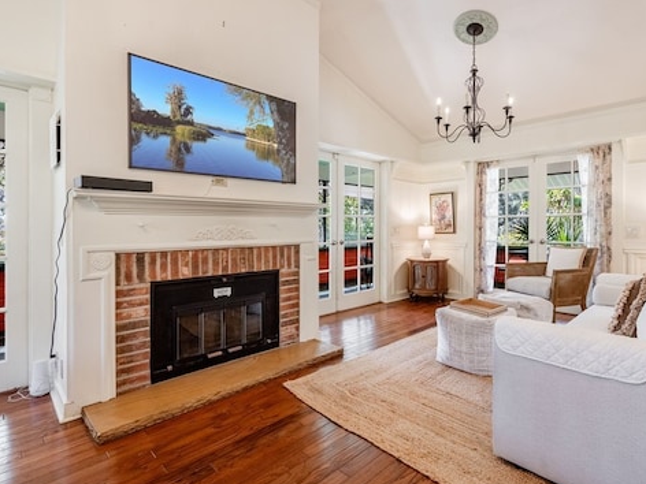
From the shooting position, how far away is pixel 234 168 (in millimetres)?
3005

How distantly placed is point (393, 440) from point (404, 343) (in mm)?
1562

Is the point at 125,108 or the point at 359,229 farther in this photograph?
the point at 359,229

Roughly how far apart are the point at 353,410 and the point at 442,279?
348 centimetres

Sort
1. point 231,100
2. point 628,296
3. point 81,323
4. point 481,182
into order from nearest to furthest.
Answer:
point 628,296
point 81,323
point 231,100
point 481,182

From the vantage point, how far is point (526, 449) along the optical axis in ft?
5.24

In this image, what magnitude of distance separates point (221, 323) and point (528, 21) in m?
3.77

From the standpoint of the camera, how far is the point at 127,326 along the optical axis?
2.63m

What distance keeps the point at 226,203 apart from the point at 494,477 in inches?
92.3

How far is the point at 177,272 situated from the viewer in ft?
9.19

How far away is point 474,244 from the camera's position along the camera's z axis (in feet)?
17.1

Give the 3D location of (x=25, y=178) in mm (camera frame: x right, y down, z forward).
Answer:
(-2059, -458, 2853)

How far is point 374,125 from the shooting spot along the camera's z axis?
498cm

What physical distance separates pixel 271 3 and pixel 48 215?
7.99 feet

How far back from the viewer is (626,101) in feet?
12.4

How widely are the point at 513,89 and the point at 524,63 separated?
1.43ft

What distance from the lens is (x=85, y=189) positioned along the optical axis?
235 cm

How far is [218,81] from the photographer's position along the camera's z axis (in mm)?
2899

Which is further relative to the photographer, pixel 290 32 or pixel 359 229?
pixel 359 229

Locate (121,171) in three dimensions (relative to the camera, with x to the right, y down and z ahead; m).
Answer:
(-1.29, -0.47, 2.56)

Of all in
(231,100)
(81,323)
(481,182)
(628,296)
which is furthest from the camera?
(481,182)

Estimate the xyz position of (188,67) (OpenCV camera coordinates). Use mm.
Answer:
(-974, -1295, 2810)

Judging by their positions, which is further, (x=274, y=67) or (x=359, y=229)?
(x=359, y=229)
